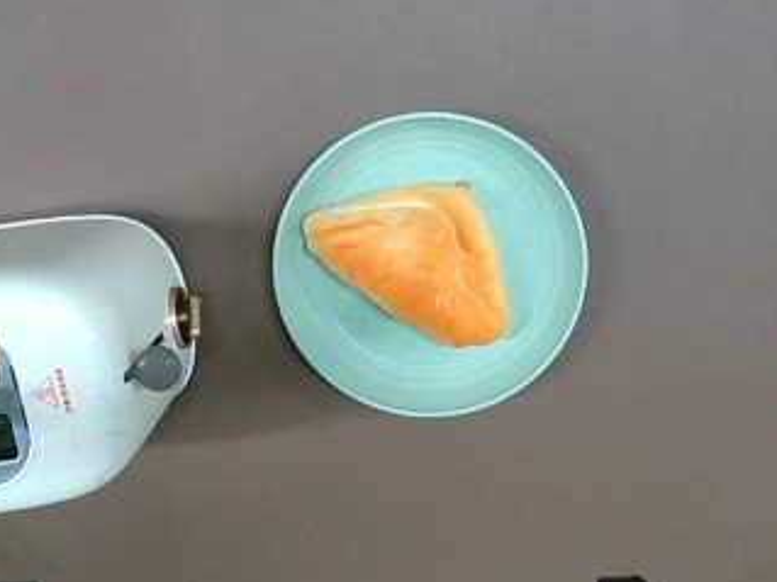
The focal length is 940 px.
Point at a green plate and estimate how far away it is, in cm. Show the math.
Pixel: (537, 188)
Edges: (271, 265), (588, 265)
Span in the image = 588 − 271 = 317 px
True span ≈ 20.3 cm
Depth = focal length × true span ÷ span in the image = 940 × 20.3 ÷ 317 = 60.2 cm
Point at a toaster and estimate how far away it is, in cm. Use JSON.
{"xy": [62, 322], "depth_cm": 46.8}
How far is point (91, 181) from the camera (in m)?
0.612
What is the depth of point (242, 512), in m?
0.663
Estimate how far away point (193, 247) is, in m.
0.621
